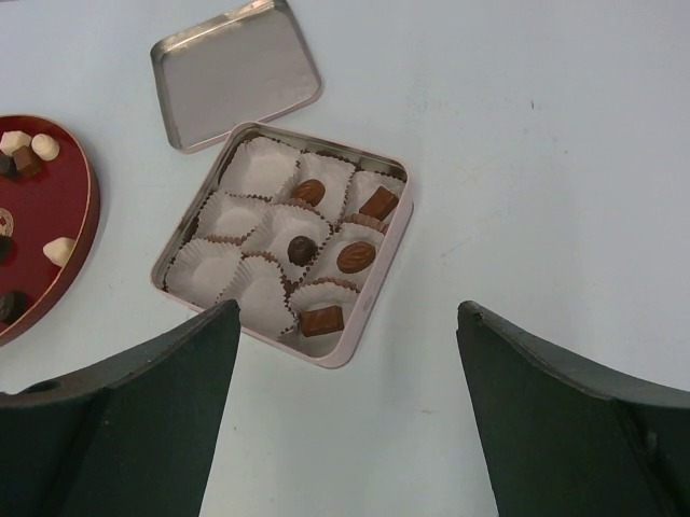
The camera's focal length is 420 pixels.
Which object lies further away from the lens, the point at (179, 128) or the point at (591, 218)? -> The point at (179, 128) is more distant.
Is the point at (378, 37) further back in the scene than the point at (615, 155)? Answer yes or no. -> yes
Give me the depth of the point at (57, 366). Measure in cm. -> 40.6 cm from the camera.
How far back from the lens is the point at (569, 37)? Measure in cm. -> About 43.6 cm from the camera.
